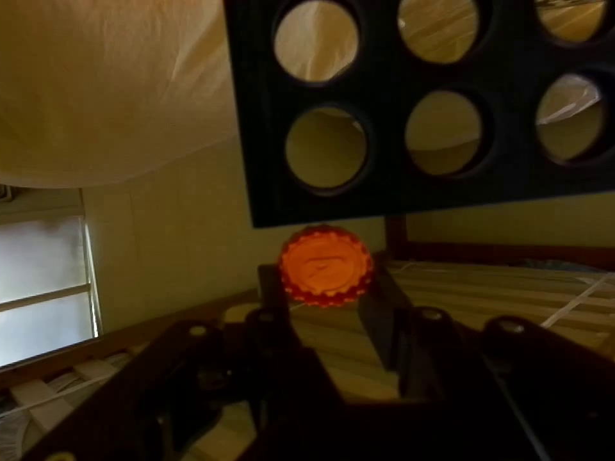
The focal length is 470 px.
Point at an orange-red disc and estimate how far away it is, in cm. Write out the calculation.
Pixel: (327, 263)
Edge pixels: (281, 271), (372, 260)
Apparent size = √((372 - 281)² + (271 - 260)²) = 92 px
True size ≈ 3.0 cm
Distance from the camera = focal length × true size / apparent size = 470 × 3.0 / 92 = 15.3 cm
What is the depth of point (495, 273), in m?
1.561
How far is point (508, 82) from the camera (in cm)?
12.8
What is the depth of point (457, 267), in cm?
171.0
